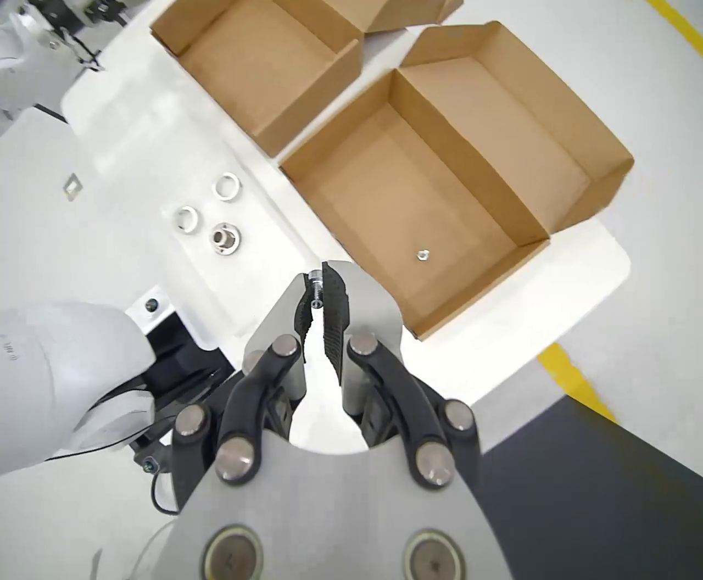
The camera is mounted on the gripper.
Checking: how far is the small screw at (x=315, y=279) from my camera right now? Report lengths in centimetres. 12.9 cm
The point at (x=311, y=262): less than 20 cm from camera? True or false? false
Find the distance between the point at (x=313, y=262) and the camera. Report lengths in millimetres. 439 mm
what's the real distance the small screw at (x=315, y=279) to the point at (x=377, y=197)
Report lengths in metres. 0.330 m
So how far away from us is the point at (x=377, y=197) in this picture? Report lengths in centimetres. 42.2 cm
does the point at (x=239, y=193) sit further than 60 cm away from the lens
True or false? false
